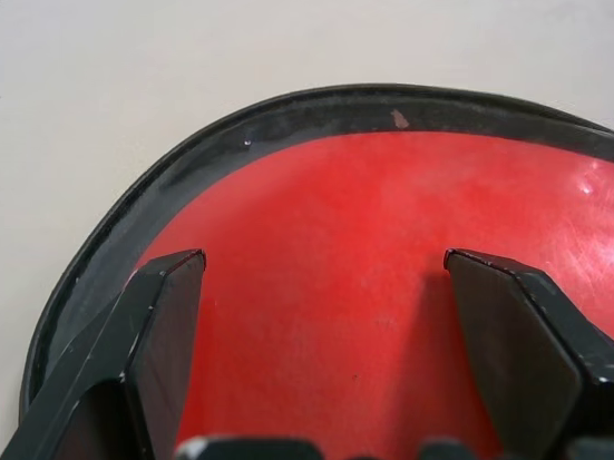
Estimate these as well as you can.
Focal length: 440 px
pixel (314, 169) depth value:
0.135 m.
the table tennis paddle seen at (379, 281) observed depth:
0.110 m.
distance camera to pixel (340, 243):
0.118 m.
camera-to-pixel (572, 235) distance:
0.118 m.
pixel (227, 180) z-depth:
0.136 m.
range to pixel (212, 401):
0.094 m.
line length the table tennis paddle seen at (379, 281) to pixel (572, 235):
0.054 m.
